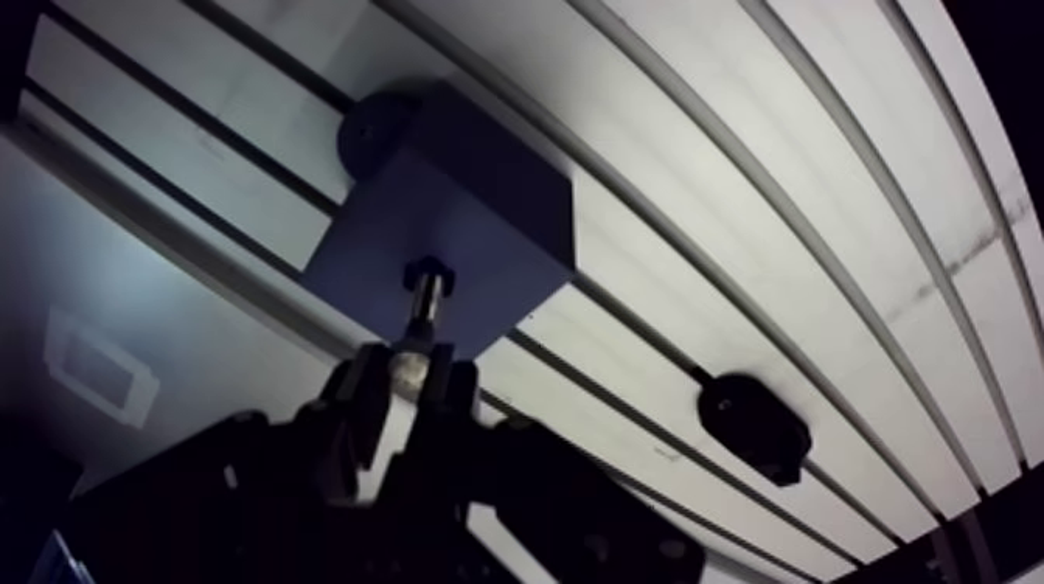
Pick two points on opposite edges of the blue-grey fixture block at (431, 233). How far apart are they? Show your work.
Real size ≈ 9.6 cm
Edge pixels: (364, 324), (507, 133)
Apparent size = √((507 - 364)² + (324 - 133)²) = 239 px
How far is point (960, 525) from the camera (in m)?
2.03
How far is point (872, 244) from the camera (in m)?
0.27
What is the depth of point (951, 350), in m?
0.31
